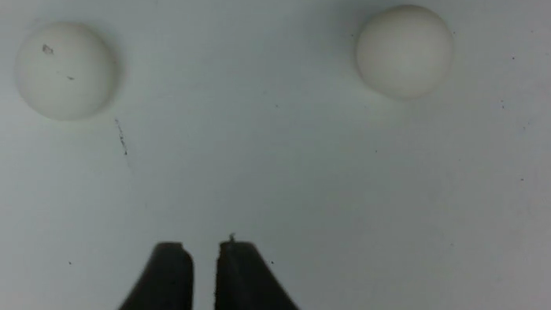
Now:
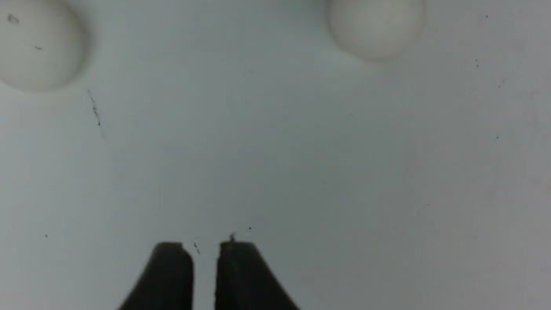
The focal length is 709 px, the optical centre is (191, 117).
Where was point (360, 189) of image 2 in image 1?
[383, 227]
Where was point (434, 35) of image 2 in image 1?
[460, 75]
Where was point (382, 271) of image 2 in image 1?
out of view
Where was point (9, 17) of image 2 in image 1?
[44, 47]
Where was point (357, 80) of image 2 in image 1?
[382, 117]
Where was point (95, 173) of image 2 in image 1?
[121, 201]
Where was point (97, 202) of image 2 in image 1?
[121, 230]
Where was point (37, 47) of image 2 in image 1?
[70, 77]
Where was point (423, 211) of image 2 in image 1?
[446, 251]
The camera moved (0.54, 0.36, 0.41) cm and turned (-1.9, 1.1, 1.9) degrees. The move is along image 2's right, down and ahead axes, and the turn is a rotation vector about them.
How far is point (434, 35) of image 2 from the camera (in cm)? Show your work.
Same point in image 1: (460, 75)
Lens distortion: small
Without the rotation = (460, 75) rotated by (1.9, -1.1, -1.9) degrees = (443, 43)
Shift in x = 443 - 434 = 9 px, too small to triangulate
Depth by eye ~ 33.3 cm
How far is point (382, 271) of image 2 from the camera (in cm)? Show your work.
Same point in image 1: out of view, so can't triangulate
Depth by eye ~ 29.7 cm
